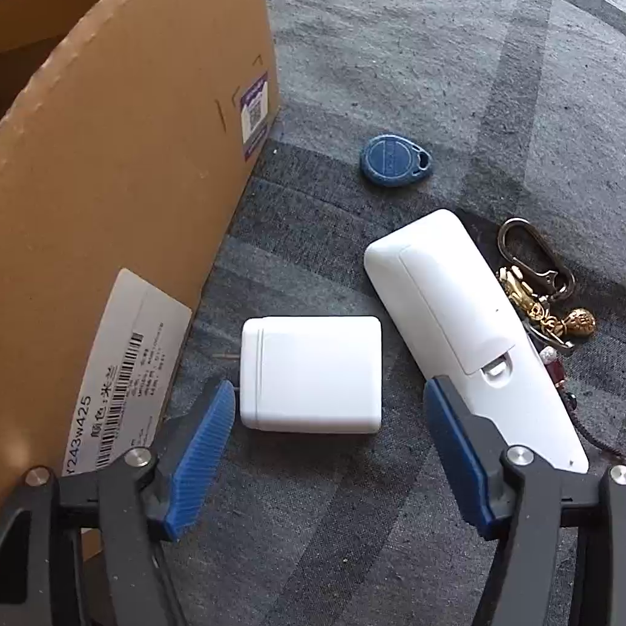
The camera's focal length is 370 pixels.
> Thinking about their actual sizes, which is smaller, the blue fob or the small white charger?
the blue fob
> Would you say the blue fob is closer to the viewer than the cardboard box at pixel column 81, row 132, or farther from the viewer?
farther
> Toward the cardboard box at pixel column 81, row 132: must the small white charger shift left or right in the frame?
left
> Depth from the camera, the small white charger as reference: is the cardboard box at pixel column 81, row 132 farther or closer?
closer
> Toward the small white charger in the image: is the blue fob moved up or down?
down
